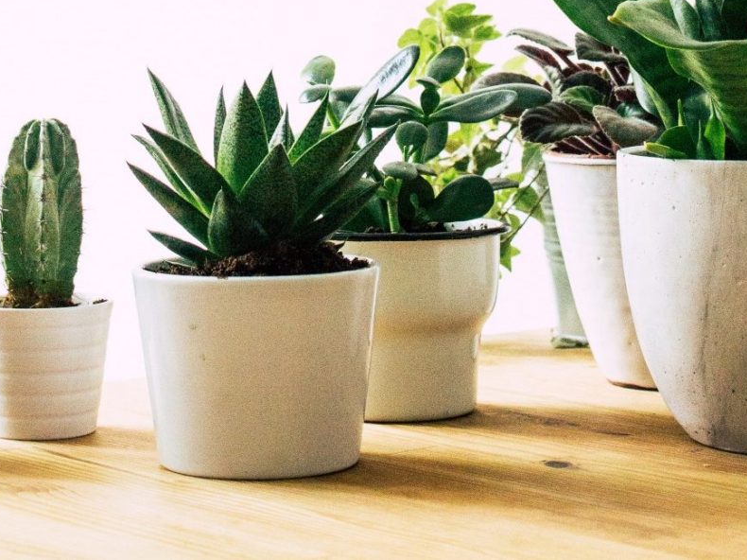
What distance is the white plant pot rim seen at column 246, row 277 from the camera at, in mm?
1027 millimetres.
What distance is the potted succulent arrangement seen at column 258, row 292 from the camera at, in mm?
1024 millimetres.
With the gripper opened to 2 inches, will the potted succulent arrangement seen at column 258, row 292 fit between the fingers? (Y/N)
N.
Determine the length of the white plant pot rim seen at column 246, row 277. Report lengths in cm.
11.8 centimetres.
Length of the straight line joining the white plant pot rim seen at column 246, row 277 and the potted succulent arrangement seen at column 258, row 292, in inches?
0.4 inches.
